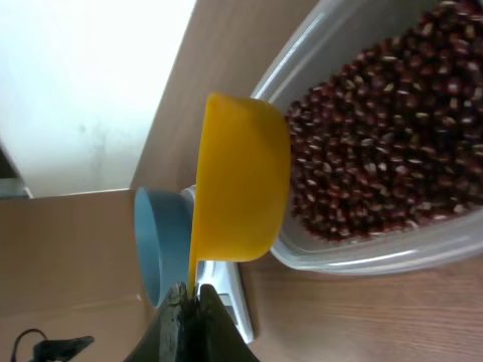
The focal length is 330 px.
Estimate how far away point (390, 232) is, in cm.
16.7
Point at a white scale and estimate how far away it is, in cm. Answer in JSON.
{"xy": [218, 275], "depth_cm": 42.8}
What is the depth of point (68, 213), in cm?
123.3
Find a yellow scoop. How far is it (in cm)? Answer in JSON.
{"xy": [244, 159], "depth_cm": 9.9}
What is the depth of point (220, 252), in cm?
10.0
